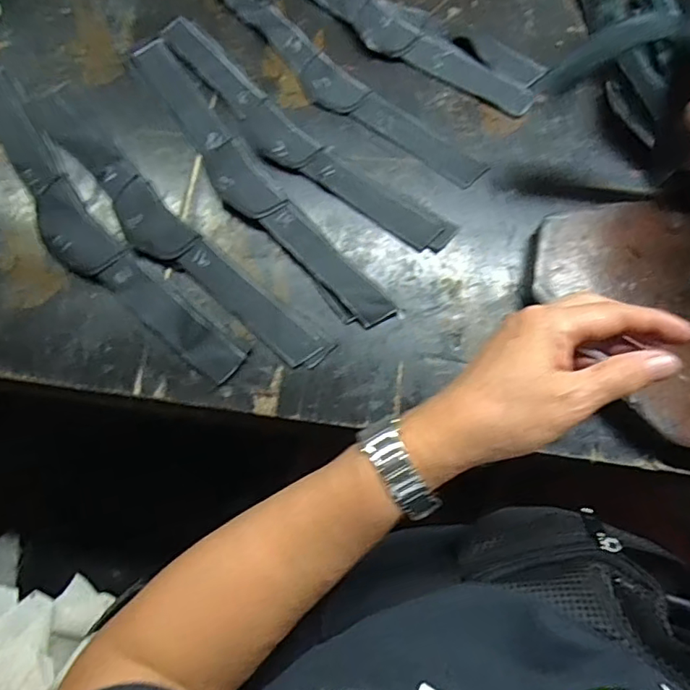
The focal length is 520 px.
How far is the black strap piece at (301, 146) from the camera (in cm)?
40.3
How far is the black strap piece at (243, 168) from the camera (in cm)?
39.6
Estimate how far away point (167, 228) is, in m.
0.387
